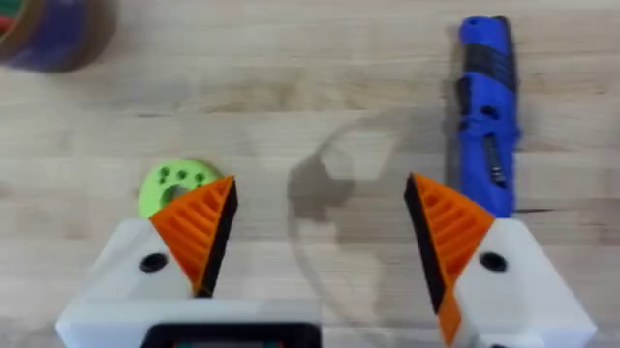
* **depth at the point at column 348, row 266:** 37.0 cm
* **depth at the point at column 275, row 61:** 37.5 cm
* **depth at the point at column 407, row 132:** 36.1 cm
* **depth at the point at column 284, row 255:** 37.7 cm
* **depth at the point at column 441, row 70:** 35.6 cm
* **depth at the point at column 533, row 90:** 34.7 cm
